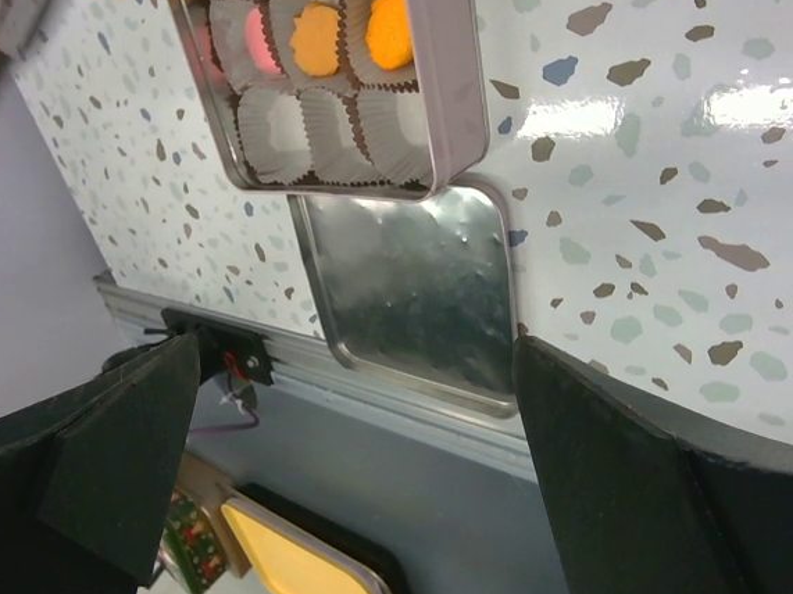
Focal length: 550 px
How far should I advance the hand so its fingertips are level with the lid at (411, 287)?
179 millimeters.
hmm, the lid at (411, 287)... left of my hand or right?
Right for the lid at (411, 287).
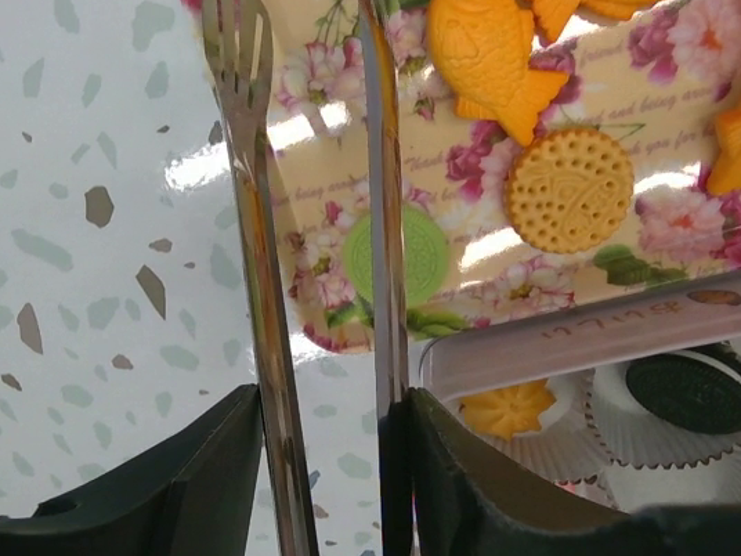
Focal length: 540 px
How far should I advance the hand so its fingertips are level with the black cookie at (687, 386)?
33 millimeters.
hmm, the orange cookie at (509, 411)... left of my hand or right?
Right for the orange cookie at (509, 411).
